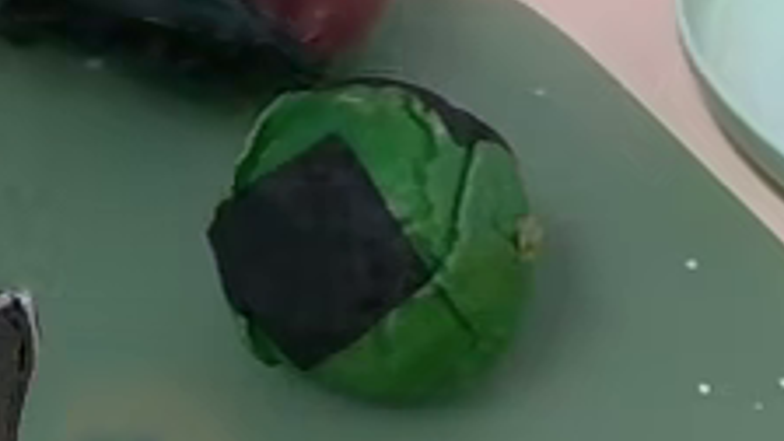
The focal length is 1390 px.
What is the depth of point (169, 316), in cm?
28.9
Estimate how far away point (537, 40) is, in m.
0.371
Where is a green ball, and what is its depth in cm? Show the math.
Location: (376, 239)
Edge pixels: (232, 182), (525, 296)
Apparent size = sqrt((525 - 232)^2 + (296 - 182)^2) = 314 px
Real size ≈ 5.8 cm
Distance = focal length * real size / apparent size = 1390 * 5.8 / 314 = 25.7 cm
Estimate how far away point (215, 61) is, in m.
0.329
